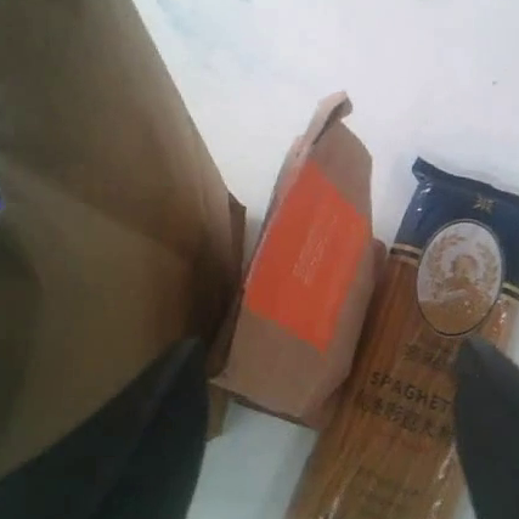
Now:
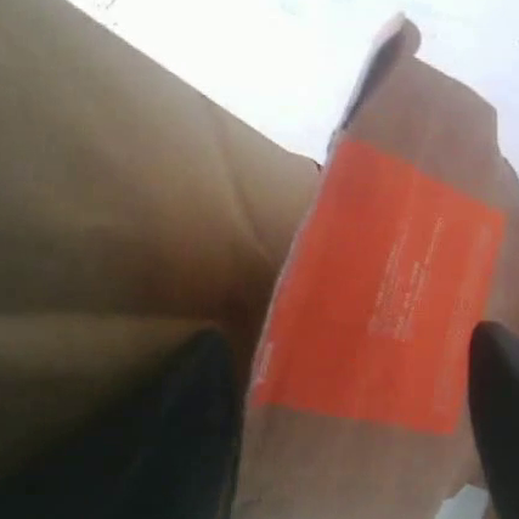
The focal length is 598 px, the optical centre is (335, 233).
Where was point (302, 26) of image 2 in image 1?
[215, 78]
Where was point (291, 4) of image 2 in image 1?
[208, 60]
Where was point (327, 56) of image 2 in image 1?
[234, 105]
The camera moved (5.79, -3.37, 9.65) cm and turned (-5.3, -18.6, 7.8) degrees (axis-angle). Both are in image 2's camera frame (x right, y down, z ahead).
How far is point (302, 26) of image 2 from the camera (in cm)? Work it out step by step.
Same point in image 1: (215, 78)
Lens distortion: small
Without the rotation = (215, 78) rotated by (5.3, 18.6, -7.8) degrees = (386, 25)
Parallax in x = 386 - 302 = 84 px
Pixels from centre = 386 - 335 = 51 px
Depth = (focal length · move right - pixels from centre · move ahead) / parallax = (598 · 5.79 - 51 · 9.65) / 84 = (3462.42 - 492.15) / 84 = 2970.27 / 84 = 35.4 cm
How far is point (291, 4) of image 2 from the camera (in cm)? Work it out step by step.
Same point in image 1: (208, 60)
Lens distortion: small
Without the rotation = (208, 60) rotated by (5.3, 18.6, -7.8) degrees = (377, 8)
Parallax in x = 377 - 291 = 86 px
Pixels from centre = 377 - 335 = 42 px
Depth = (focal length · move right - pixels from centre · move ahead) / parallax = (598 · 5.79 - 42 · 9.65) / 86 = (3462.42 - 405.3) / 86 = 3057.12 / 86 = 35.5 cm
